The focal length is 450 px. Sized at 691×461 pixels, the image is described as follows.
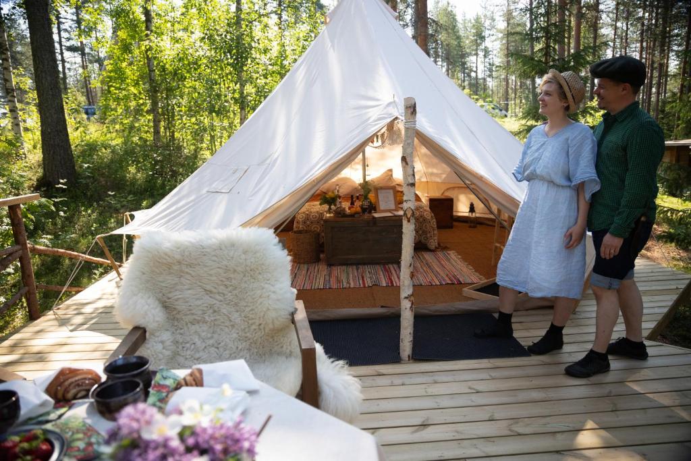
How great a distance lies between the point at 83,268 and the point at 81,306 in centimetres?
285

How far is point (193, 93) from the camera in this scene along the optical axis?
28.5 feet

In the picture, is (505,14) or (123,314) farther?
(505,14)

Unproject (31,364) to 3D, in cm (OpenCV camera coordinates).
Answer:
(-193, 82, 274)

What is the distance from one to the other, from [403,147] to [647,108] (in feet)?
54.3

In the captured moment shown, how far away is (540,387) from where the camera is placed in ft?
7.73

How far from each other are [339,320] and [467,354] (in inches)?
37.5

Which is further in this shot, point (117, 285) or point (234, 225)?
point (117, 285)

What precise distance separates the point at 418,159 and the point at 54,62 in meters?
5.83

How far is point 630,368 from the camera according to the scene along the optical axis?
2504mm

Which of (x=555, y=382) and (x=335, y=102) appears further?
(x=335, y=102)

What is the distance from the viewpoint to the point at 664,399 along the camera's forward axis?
2.21 meters

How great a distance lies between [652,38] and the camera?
1212 cm

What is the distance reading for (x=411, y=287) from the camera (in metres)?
2.67

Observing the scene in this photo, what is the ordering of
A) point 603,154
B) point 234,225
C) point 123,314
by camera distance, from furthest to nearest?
1. point 234,225
2. point 603,154
3. point 123,314

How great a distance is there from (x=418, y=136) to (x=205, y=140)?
738cm

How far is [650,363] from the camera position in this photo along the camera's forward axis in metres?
2.56

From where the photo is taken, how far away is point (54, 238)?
6590 millimetres

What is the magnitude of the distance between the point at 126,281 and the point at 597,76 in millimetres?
2419

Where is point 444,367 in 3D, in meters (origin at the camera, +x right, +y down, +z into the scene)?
(0.57, 0.79, 2.58)

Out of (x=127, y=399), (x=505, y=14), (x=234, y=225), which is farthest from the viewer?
(x=505, y=14)

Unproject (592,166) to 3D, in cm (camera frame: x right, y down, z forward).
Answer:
(127, -33, 229)

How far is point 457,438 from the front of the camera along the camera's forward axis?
197cm
